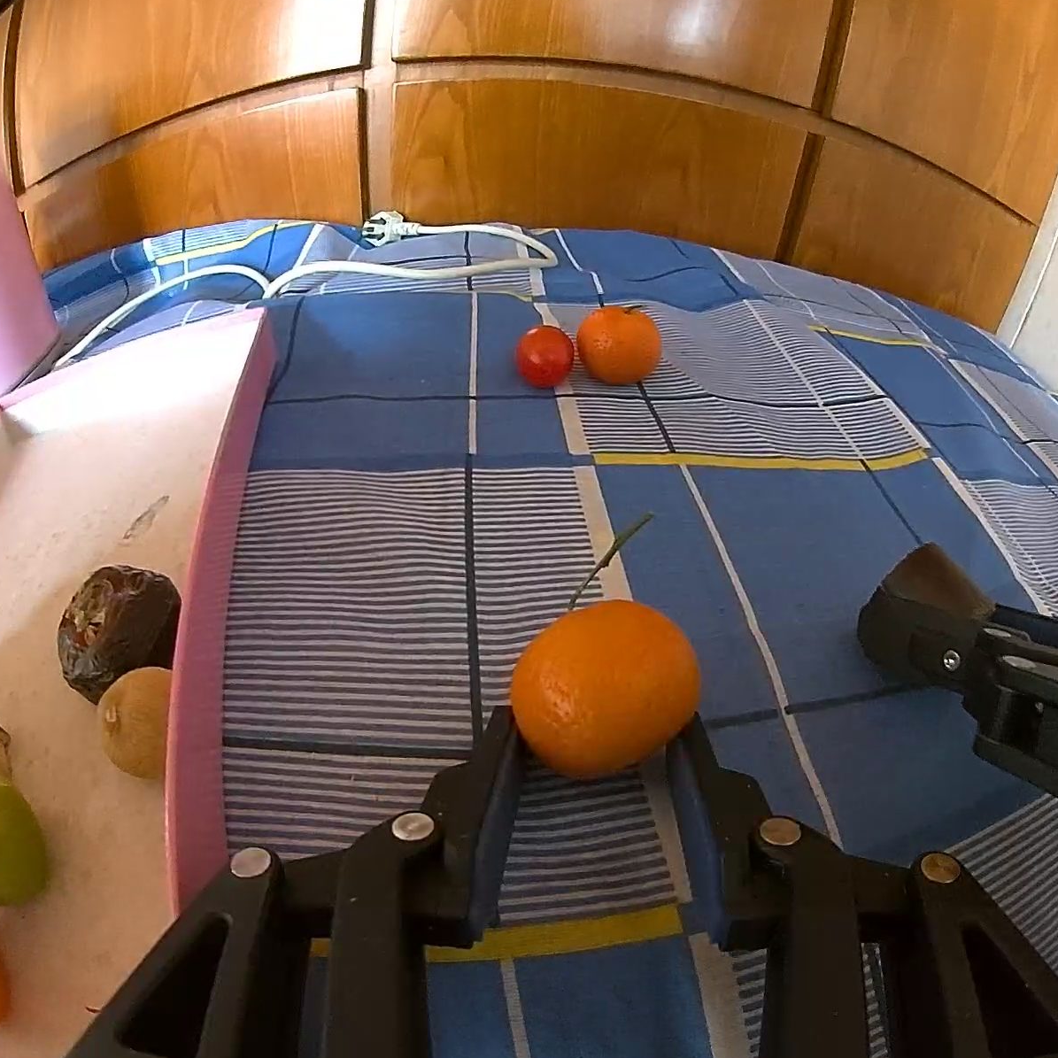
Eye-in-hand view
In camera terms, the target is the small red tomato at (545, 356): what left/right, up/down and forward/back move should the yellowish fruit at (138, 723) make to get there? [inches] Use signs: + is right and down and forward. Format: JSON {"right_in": 2.9, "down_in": -4.9, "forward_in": 5.2}
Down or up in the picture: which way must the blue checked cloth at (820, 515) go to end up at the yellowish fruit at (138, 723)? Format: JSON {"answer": "down"}
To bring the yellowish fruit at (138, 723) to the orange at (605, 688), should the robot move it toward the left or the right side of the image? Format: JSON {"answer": "right"}
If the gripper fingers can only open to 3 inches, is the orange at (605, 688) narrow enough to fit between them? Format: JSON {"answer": true}
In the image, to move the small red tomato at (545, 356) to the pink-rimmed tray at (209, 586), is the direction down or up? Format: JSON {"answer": "down"}
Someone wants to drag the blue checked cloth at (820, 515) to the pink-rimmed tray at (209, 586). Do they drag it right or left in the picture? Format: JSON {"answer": "left"}
